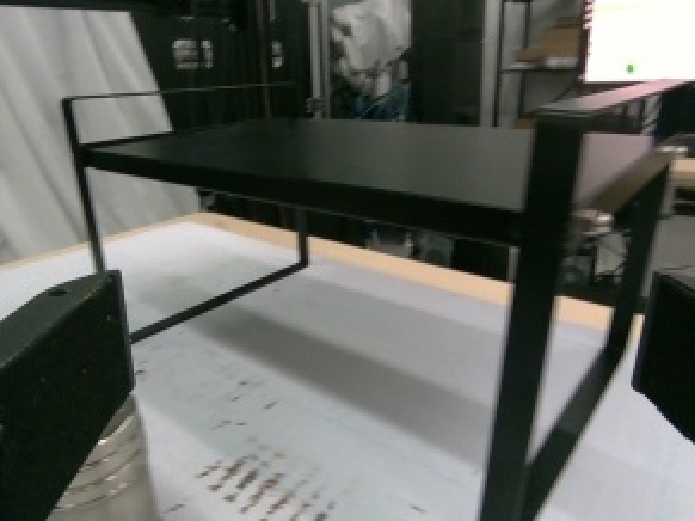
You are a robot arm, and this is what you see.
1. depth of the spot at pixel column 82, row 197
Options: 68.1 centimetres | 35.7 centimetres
35.7 centimetres
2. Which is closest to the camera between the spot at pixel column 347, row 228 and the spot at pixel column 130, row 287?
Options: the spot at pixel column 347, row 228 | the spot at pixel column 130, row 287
the spot at pixel column 130, row 287
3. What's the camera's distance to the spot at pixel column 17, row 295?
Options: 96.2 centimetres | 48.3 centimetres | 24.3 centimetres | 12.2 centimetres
48.3 centimetres
